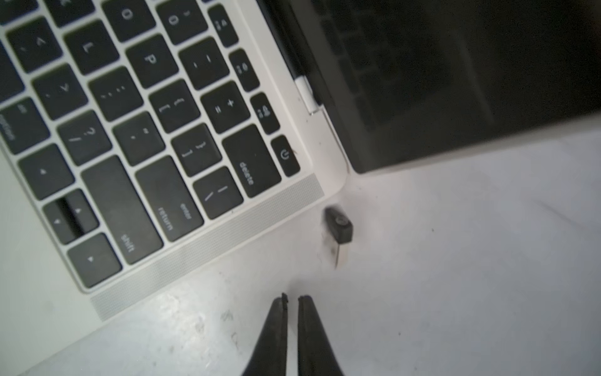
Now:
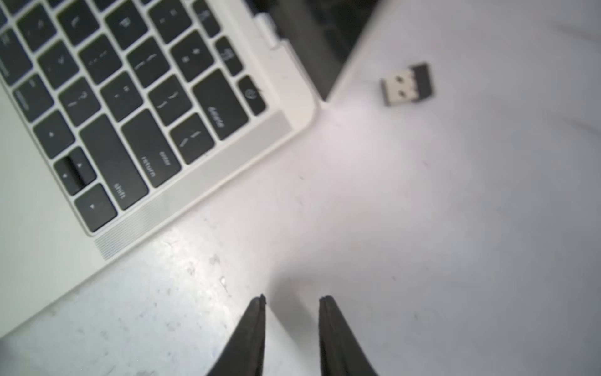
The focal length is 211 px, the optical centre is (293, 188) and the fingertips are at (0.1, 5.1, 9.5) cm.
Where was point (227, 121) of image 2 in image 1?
[258, 179]
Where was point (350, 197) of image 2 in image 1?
[368, 260]
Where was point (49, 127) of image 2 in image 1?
[41, 163]
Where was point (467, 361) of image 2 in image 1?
out of view
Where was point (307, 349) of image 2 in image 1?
out of view
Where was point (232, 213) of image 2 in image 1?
[252, 270]
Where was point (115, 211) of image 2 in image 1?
[120, 266]
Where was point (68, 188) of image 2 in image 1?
[60, 236]
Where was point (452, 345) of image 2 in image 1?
out of view
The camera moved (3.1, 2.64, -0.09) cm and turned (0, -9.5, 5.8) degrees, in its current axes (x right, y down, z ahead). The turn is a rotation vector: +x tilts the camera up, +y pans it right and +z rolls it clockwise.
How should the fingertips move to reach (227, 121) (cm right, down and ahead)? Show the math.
In image 1: (258, 179)
Lens distortion: small
Corrected for the turn = (258, 179) rotated by (0, 9.5, -5.8) degrees = (293, 181)
Shift in x = 293 - 227 = 66 px
Pixels from centre = 293 - 293 = 0 px
Depth = (focal length * move right - pixels from centre * move ahead) / shift = (211 * 3.1 - 0 * (-0.09)) / 66 = (654.1 - 0) / 66 = 654.1 / 66 = 9.9 cm
Right of the camera ~ -3.1 cm
Down from the camera ~ -2.9 cm
Offset = (right, down, depth) - fingertips = (-3.1, -2.9, 9.9) - (0.1, 5.1, 9.5) = (-3.2, -8.0, 0.4) cm
Between the fingers? no
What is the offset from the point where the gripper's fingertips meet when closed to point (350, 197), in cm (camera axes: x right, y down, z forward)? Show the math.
In image 1: (368, 260)
Lens distortion: small
Corrected for the turn = (368, 260) rotated by (0, 9.5, -5.8) degrees = (418, 255)
Shift in x = 418 - 350 = 68 px
Pixels from centre = 418 - 293 = 125 px
Depth = (focal length * move right - pixels from centre * move ahead) / shift = (211 * 3.1 - 125 * (-0.09)) / 68 = (654.1 - (-11.25)) / 68 = 665.35 / 68 = 9.8 cm
Right of the camera = (x - centre x) * depth / focal length = (350 - 293) * 9.8 / 211 = 2.6 cm
Down from the camera = (y - centre y) * depth / focal length = (197 - 188) * 9.8 / 211 = 0.4 cm
Offset = (right, down, depth) - fingertips = (2.6, 0.4, 9.8) - (0.1, 5.1, 9.5) = (2.5, -4.7, 0.3) cm
Between the fingers? no
